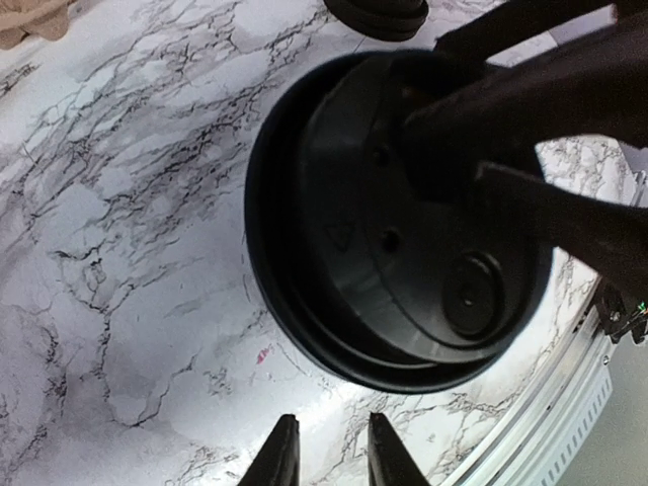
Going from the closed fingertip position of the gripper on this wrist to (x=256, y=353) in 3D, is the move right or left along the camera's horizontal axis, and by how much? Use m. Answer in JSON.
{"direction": "left", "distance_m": 0.039}

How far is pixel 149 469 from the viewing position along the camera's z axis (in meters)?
0.137

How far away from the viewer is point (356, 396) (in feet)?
0.587

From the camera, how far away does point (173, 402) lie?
149 mm

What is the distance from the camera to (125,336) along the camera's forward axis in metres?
0.147

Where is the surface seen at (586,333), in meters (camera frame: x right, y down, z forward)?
(0.245, 0.080, 0.257)

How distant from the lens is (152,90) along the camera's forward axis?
0.563ft

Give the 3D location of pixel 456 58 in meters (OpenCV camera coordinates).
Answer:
(0.036, -0.054, 0.082)

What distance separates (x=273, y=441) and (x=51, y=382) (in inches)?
5.67

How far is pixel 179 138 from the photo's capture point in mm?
173

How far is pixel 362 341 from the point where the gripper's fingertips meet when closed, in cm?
4.8

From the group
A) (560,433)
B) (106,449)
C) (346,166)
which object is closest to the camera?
(346,166)

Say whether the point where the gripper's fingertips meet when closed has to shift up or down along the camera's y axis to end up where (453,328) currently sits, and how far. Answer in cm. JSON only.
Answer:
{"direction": "up", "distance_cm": 3.7}

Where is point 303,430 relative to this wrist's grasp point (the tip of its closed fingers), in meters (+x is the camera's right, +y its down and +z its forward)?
(-0.015, 0.044, 0.073)

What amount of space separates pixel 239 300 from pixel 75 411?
11.1 centimetres

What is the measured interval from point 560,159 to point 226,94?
1.012 ft

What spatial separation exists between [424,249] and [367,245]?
0.014 metres

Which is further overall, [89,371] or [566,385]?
[566,385]

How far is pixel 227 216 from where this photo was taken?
0.573 feet

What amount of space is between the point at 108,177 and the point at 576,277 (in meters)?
0.368

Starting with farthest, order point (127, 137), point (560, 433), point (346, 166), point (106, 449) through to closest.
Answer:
point (560, 433) → point (127, 137) → point (106, 449) → point (346, 166)

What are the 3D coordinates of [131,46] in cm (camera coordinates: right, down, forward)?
(-13.1, -13.3, 17.1)

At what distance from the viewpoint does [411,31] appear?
0.232 meters

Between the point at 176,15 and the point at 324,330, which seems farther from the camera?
the point at 176,15

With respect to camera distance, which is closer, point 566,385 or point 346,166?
point 346,166

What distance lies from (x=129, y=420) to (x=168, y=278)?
78 mm

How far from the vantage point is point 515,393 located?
0.215 m
